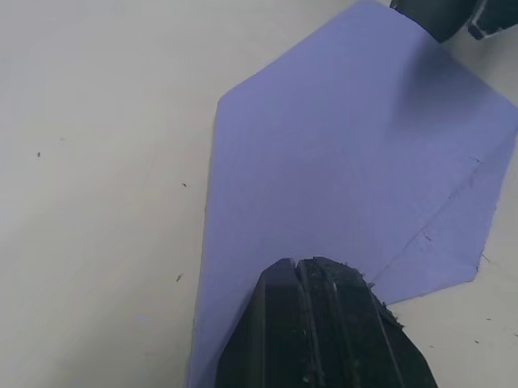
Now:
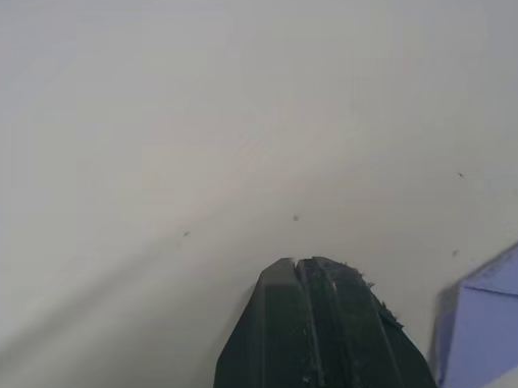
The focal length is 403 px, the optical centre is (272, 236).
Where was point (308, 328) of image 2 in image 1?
on the gripper
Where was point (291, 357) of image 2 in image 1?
on the gripper
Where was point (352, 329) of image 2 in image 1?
on the gripper
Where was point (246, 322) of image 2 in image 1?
on the gripper
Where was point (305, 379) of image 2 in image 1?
on the gripper
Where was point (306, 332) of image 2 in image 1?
on the gripper
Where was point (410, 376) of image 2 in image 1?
on the gripper
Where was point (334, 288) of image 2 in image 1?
on the gripper
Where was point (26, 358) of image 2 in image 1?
out of view
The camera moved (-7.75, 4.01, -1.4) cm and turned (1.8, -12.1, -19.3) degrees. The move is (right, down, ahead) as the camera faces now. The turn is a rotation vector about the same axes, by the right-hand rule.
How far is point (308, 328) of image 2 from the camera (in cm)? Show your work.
In image 1: it moves with the camera, so can't triangulate
Estimated depth ≈ 6.5 cm
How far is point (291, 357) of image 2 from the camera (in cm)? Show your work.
In image 1: it moves with the camera, so can't triangulate
Estimated depth ≈ 6.1 cm
